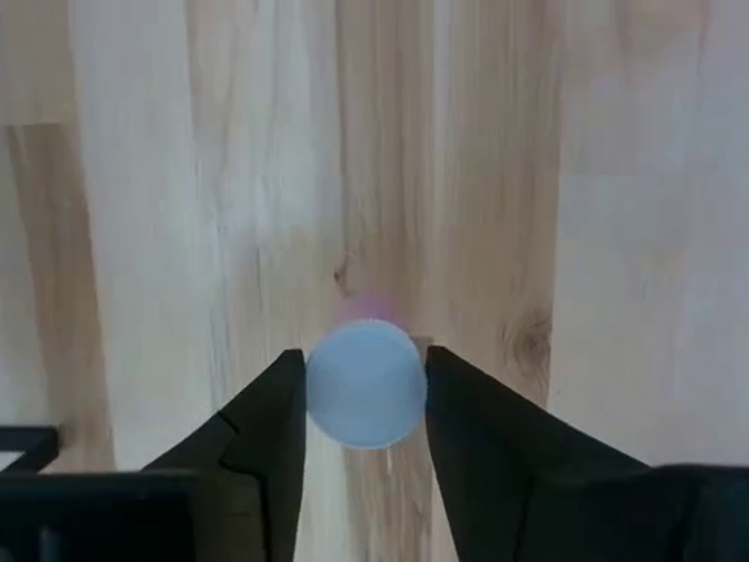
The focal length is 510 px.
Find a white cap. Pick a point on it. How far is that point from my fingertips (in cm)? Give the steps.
Where the fingertips would meet: pixel (360, 374), depth ≈ 11.0 cm
White cap: pixel (365, 375), depth ≈ 10.3 cm
Ahead = object depth - fingertip depth = 10.3 - 11.0 = -0.7 cm
Right of the fingertips ≈ 0.0 cm
Down from the fingertips ≈ -0.1 cm
Total distance = √(ahead² + right² + down²) = √((-0.7)² + 0.0² + (-0.1)²) = 0.7 cm
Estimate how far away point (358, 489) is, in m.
0.20
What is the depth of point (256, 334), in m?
0.20
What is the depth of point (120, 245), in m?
0.20
